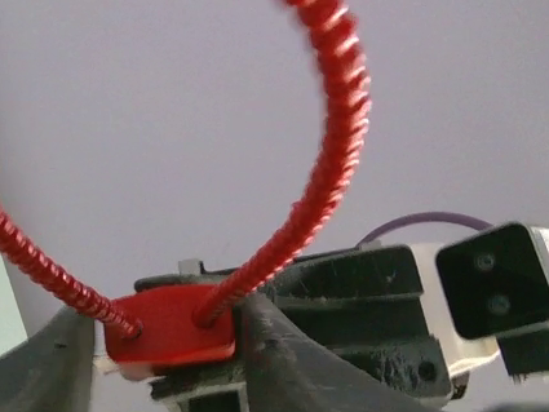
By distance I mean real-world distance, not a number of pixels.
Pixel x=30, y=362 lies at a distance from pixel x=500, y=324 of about 7.8 in.
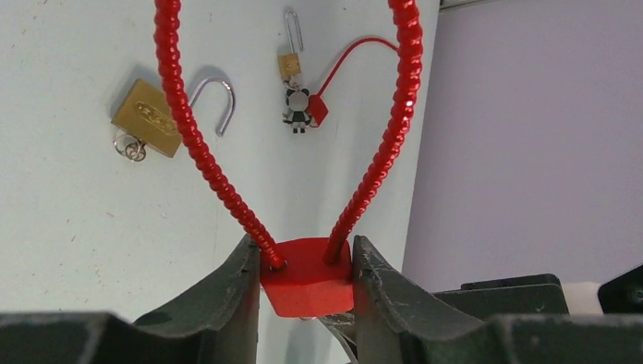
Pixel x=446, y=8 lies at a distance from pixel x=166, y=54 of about 33.5 in.
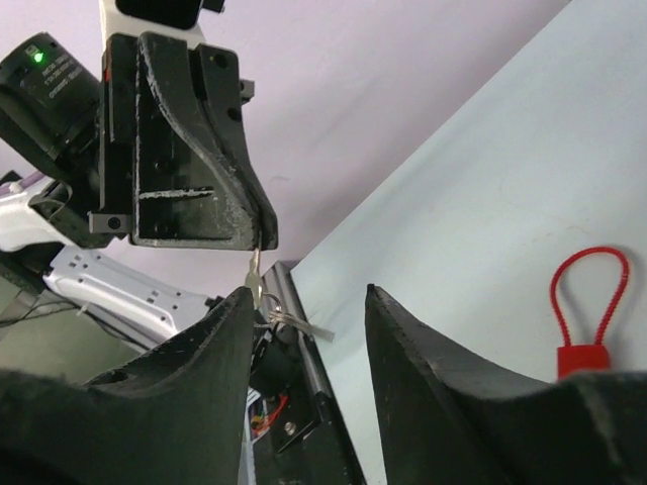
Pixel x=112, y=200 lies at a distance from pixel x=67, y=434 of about 7.4 in.
